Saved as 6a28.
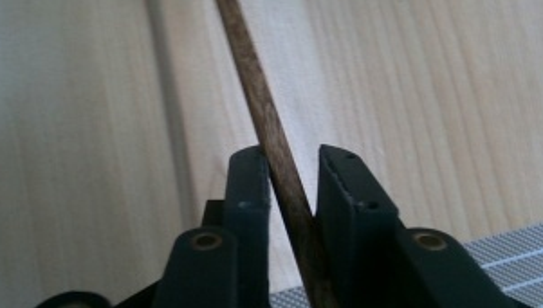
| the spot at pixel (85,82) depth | 16 centimetres. |
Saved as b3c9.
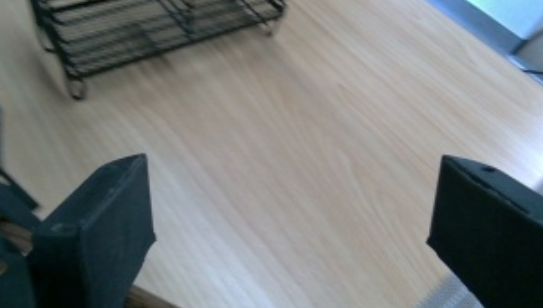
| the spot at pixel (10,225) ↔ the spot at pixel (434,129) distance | 33 centimetres. |
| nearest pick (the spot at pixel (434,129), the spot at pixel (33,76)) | The spot at pixel (33,76). |
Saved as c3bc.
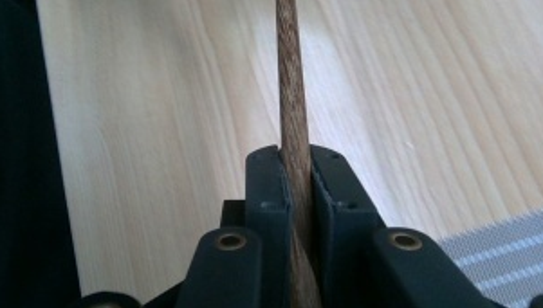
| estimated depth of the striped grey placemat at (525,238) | 20 centimetres. |
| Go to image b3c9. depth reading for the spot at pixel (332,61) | 39 centimetres. |
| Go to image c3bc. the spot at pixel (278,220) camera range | 8 centimetres. |
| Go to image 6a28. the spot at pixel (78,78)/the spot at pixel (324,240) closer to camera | The spot at pixel (324,240). |
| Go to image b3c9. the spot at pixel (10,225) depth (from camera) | 17 centimetres. |
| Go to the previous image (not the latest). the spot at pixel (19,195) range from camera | 17 centimetres. |
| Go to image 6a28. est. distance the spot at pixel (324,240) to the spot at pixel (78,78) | 12 centimetres. |
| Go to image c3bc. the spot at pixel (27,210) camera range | 20 centimetres. |
